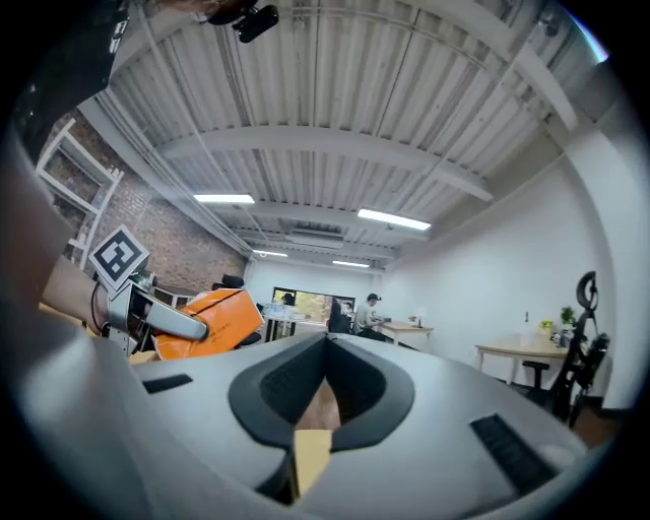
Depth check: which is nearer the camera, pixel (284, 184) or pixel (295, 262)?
Pixel (284, 184)
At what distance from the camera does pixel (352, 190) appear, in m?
2.50 meters
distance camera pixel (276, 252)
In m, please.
5.14 meters
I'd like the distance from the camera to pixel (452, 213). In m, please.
2.38 meters
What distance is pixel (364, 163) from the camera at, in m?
1.91 meters
